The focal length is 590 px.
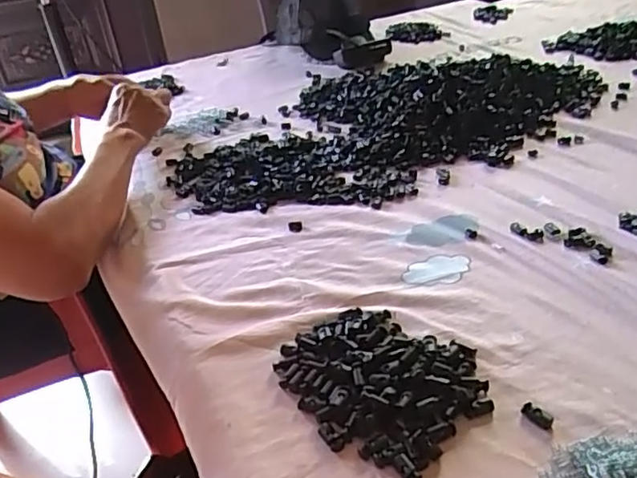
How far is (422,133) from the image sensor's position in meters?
0.740

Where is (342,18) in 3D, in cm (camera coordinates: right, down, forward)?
(4.9, -44.2, 118.5)

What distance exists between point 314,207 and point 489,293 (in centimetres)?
22.7

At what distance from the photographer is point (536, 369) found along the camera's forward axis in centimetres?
43.9

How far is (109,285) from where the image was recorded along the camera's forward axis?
25.56 inches

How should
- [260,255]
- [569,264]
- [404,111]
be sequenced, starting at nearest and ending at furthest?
[569,264] < [260,255] < [404,111]

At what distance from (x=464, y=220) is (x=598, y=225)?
0.125m

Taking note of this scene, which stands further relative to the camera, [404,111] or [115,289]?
[404,111]

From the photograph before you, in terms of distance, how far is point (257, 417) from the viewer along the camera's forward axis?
42.7 cm

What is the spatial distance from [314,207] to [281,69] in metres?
0.528

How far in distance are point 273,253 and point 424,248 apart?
151 millimetres

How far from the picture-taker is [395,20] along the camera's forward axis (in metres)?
1.283

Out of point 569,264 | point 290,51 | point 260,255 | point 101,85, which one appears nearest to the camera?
point 569,264

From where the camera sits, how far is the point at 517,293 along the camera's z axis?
51.0cm

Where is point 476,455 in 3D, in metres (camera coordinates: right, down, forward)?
(0.103, 0.141, 0.384)

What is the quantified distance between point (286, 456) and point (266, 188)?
1.180 ft

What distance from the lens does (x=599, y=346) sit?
44.7cm

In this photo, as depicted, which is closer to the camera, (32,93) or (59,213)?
(59,213)

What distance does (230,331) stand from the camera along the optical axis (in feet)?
1.654

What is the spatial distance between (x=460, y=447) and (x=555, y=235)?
262 mm

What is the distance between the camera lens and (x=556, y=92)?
821 millimetres

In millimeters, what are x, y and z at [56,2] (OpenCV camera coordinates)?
(-846, -766, 1909)
